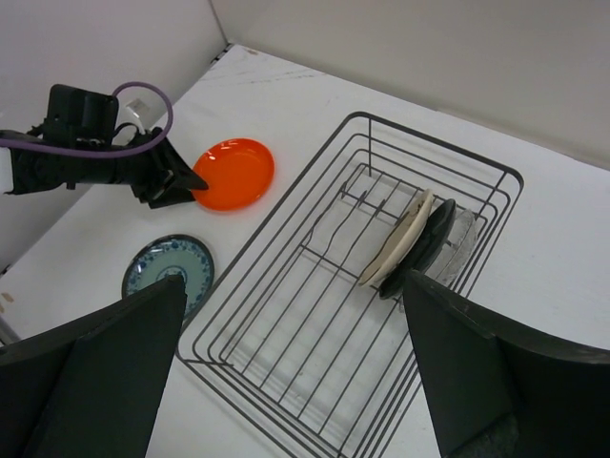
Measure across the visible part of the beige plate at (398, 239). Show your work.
Real size ≈ 12.9 cm
Edge pixels: (369, 285), (433, 193)
Apparent size = √((433 - 369)² + (285 - 193)²) = 112 px
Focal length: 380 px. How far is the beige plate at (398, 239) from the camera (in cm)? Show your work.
Depth = focal length × real size / apparent size = 380 × 12.9 / 112 = 43.8 cm
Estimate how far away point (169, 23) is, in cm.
74.9
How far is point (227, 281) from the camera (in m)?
0.57
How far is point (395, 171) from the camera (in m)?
0.62
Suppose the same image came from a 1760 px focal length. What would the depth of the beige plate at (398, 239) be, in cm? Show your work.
Depth = focal length × real size / apparent size = 1760 × 12.9 / 112 = 202.7 cm
